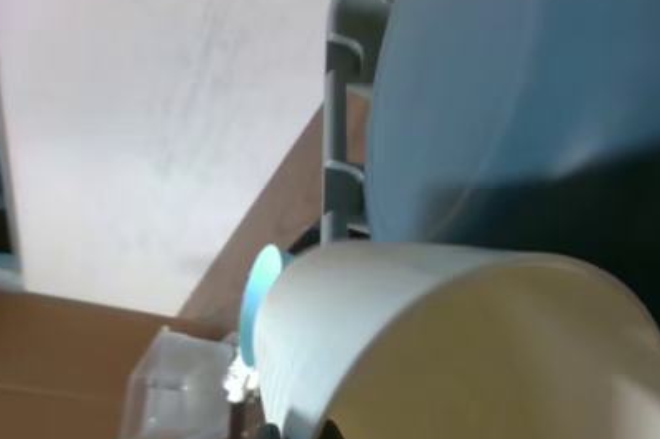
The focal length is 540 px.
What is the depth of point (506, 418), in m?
0.139
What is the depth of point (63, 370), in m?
1.204
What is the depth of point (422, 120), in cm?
18.8
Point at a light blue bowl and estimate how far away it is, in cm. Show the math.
Location: (266, 264)
Opposite edges: (240, 352), (277, 247)
Size in pixels = sqrt((277 - 240)^2 + (352 - 247)^2) = 111 px
Physical size ≈ 11.4 cm
Distance = focal length * physical size / size in pixels = 540 * 11.4 / 111 = 55.5 cm
